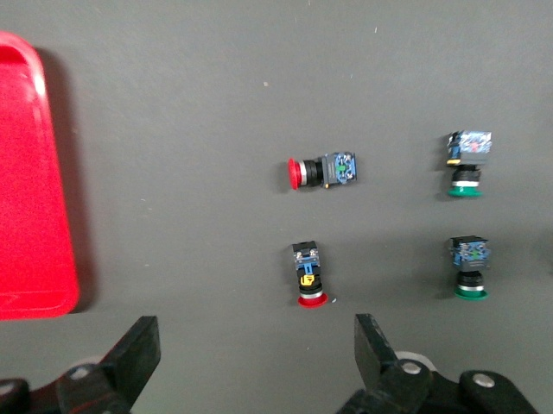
If we only count the gripper's forward direction, how far is the red tray near (29,191) from the fingertips, in millimetres? Just the number. -> 259
pointing at the red tray near (29,191): required horizontal and vertical move
In millimetres, please. Just the number. Count right and up as positive. -> [-304, 65]
